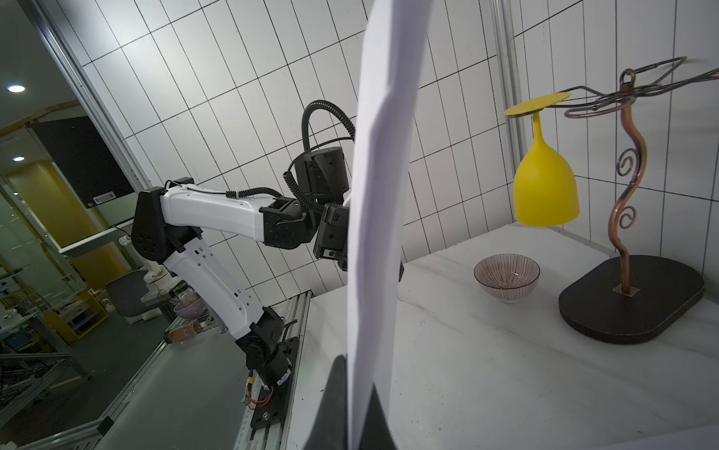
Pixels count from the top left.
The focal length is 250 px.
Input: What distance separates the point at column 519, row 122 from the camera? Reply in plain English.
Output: Maybe 69.1 cm.
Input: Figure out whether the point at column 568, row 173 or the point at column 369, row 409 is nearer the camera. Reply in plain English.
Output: It looks like the point at column 369, row 409 is nearer.
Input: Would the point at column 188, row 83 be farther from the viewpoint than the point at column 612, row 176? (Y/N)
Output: Y
